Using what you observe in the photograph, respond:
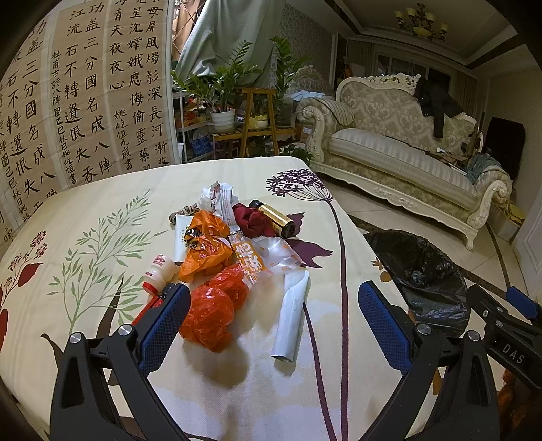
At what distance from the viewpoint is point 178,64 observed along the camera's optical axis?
0.84 metres

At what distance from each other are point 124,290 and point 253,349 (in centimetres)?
15.1

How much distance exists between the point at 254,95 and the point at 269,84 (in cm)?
55.5

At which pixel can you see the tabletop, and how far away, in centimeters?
[102, 217], 27.0 centimeters

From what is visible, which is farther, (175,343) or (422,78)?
(422,78)

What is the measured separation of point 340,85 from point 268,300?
2381 millimetres

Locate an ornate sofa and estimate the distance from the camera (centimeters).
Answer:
(400, 146), 126.5 centimeters

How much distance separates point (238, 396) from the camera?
0.373 ft

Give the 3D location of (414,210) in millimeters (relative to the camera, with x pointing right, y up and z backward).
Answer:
(1072, 136, -1318)

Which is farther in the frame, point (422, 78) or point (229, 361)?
point (422, 78)

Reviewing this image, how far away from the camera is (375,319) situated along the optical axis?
0.286 ft

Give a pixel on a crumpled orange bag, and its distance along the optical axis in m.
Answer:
[212,310], 0.128 m

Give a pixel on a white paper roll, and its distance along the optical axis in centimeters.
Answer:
(293, 315), 16.0 centimeters

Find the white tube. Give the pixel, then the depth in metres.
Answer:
(181,237), 0.224 metres

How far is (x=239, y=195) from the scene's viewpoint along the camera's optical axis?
0.32m

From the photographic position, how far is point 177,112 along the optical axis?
1077 millimetres

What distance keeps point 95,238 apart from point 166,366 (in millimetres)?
233

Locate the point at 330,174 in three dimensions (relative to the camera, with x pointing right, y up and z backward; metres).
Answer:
(0.461, 0.432, -1.606)

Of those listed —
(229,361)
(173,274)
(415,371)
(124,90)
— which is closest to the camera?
(415,371)

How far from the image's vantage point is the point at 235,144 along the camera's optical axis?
1337 millimetres

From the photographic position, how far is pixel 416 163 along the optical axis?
115.7 cm

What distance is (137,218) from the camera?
272 mm
